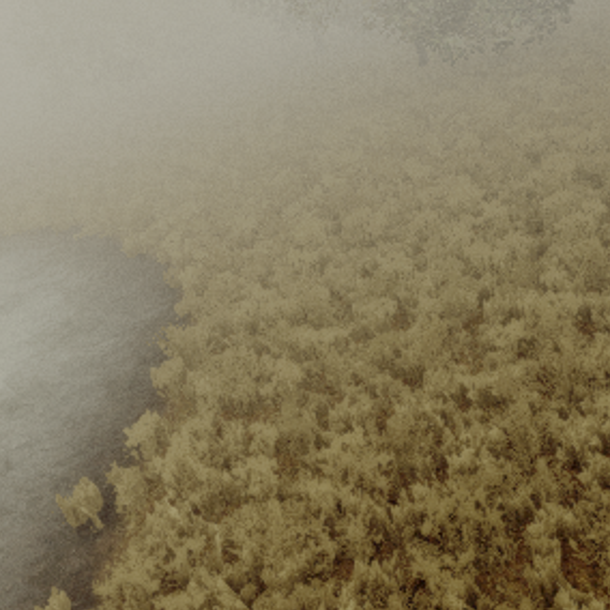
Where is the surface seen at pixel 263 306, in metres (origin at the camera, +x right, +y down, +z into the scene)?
(-0.63, -0.02, 10.04)

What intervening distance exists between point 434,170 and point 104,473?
9.87 m

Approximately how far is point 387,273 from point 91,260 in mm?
8769

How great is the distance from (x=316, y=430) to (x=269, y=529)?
1.70 metres

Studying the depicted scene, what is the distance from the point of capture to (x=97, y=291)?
14209 mm

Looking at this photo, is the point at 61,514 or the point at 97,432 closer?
the point at 61,514

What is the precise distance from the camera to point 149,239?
625 inches

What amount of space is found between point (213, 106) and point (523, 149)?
20888mm

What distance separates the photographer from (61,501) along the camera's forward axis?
24.5 feet

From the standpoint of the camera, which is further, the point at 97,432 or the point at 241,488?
the point at 97,432

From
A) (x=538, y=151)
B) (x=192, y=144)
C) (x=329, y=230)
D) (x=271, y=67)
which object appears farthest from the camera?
(x=271, y=67)

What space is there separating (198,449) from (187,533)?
0.86 meters

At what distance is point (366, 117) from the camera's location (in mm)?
20427

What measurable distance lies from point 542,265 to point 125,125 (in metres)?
30.3

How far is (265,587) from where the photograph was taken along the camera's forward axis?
6.27 metres

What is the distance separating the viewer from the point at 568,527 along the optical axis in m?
5.95

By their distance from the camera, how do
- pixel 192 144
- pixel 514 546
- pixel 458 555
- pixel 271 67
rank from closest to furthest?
1. pixel 458 555
2. pixel 514 546
3. pixel 192 144
4. pixel 271 67

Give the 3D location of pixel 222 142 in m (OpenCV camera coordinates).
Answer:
(-3.00, -5.87, 24.02)

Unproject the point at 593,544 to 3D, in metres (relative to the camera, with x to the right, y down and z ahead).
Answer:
(2.23, 1.83, 5.76)

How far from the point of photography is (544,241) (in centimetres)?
1059

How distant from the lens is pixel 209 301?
11.2 meters

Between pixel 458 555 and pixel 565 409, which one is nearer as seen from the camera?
pixel 458 555
